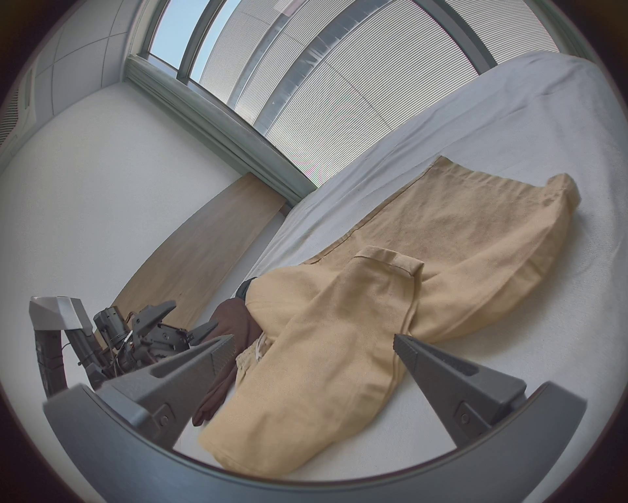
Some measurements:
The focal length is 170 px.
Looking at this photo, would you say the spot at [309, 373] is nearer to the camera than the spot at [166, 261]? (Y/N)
Y.
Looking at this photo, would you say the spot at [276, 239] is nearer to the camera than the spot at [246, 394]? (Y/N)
N.
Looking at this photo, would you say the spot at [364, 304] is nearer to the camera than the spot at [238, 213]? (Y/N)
Y.
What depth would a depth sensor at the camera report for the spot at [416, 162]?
29.8 cm.
